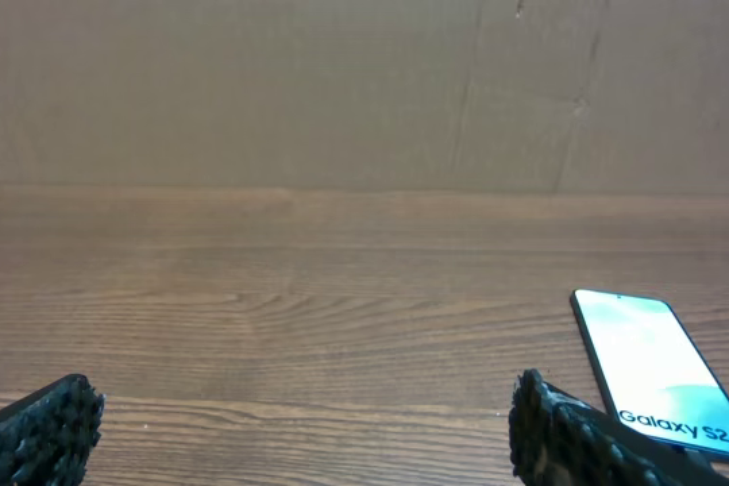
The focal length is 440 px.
What's the offset between my fingertips and the phone, per axis of my own frame? Measure in m. Round it. Format: JSON Count right and down and forward as positive.
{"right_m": 0.24, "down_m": 0.15, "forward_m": 0.14}
